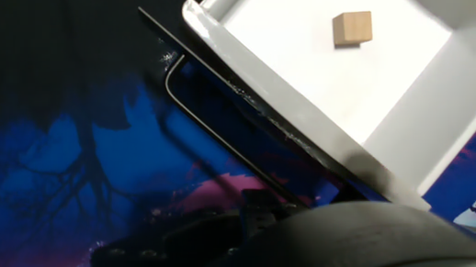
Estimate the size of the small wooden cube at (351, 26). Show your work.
Physical size ≈ 2.2 cm
Opposite edges: (351, 12), (353, 44)
Size in the image = √((353 - 351)² + (44 - 12)²) = 32 px
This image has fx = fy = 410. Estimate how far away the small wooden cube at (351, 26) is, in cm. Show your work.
Depth = focal length · physical size / size in the image = 410 · 2.2 / 32 = 28.2 cm
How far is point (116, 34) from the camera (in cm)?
39.3
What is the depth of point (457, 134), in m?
0.225
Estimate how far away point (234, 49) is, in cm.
21.5
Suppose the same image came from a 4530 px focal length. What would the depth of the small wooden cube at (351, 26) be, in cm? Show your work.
Depth = focal length · physical size / size in the image = 4530 · 2.2 / 32 = 311.4 cm
